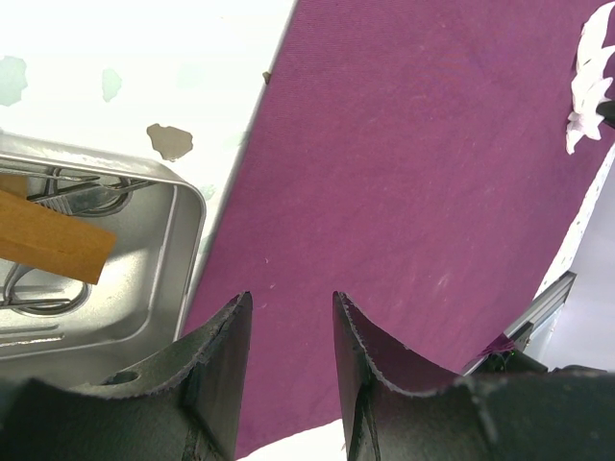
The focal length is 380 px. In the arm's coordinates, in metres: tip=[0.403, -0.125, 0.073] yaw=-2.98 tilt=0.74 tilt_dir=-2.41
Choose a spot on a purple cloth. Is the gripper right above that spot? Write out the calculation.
Purple cloth: at (408, 180)
Where the gripper would land: (226, 240)
Gap right in the picture ≈ 0.143 m
Gap up in the picture ≈ 0.003 m
Picture right, in the arm's axes = (cos(yaw), sin(yaw)) = (cos(-2.98), sin(-2.98)) = (-0.987, -0.161)
Picture up, in the arm's axes = (-sin(yaw), cos(yaw)) = (0.161, -0.987)
Move = gap right × picture right + gap up × picture up = 0.143 × (-0.987, -0.161) + 0.003 × (0.161, -0.987) = (-0.141, -0.026) m
Target = tip + move = (0.403, -0.125) + (-0.141, -0.026) = (0.262, -0.151) m
Length of the move = √((-0.141)² + (-0.026)²) = 0.143 m
Lined up (within 0.02 m)? 0.143 ≥ 0.02, so no
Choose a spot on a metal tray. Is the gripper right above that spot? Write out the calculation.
Metal tray: at (133, 314)
Where the gripper would land: (226, 240)
Gap right in the picture ≈ -0.049 m
Gap up in the picture ≈ -0.025 m
Picture right, in the arm's axes = (cos(yaw), sin(yaw)) = (cos(-2.98), sin(-2.98)) = (-0.987, -0.161)
Picture up, in the arm's axes = (-sin(yaw), cos(yaw)) = (0.161, -0.987)
Move = gap right × picture right + gap up × picture up = -0.049 × (-0.987, -0.161) + (-0.025) × (0.161, -0.987) = (0.044, 0.033) m
Target = tip + move = (0.403, -0.125) + (0.044, 0.033) = (0.447, -0.092) m
Length of the move = √(0.044² + 0.033²) = 0.055 m
Lined up (within 0.02 m)? 0.055 ≥ 0.02, so no
